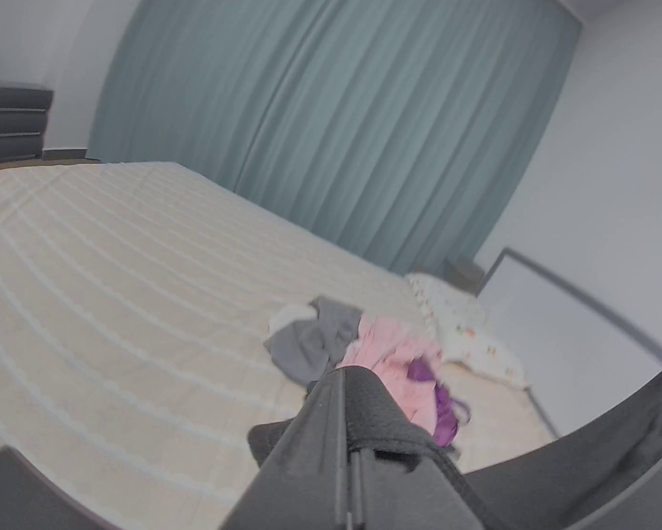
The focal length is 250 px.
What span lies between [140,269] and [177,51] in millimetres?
1864

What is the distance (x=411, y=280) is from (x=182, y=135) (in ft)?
5.95

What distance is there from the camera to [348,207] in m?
1.55

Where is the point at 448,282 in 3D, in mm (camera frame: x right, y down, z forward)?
(794, 125, 1567)

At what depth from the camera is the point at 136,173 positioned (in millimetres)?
861

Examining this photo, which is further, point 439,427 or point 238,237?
point 238,237

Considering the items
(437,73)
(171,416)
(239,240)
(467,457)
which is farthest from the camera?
(437,73)

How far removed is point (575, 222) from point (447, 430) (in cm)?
111.6

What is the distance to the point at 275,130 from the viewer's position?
1.43 m

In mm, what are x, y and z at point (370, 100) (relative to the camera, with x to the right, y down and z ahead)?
(229, -997, 1301)

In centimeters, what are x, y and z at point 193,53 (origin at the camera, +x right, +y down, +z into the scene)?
(-100.5, -146.4, 125.3)

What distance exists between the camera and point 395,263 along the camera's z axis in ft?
5.54

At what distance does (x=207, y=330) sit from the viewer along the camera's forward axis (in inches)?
17.41

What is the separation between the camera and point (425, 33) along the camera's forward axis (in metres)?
1.09

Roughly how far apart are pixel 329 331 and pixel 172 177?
1.10 m

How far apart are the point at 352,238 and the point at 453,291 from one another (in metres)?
0.72

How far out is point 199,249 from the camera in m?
0.66

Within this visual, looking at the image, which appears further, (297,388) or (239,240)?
(239,240)

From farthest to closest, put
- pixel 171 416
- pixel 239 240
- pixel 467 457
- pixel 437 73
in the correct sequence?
pixel 437 73
pixel 239 240
pixel 467 457
pixel 171 416

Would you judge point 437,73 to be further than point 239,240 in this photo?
Yes

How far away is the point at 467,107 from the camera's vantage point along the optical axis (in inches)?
48.84

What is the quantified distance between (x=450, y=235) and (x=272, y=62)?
5.455 ft

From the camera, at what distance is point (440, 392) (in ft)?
1.63
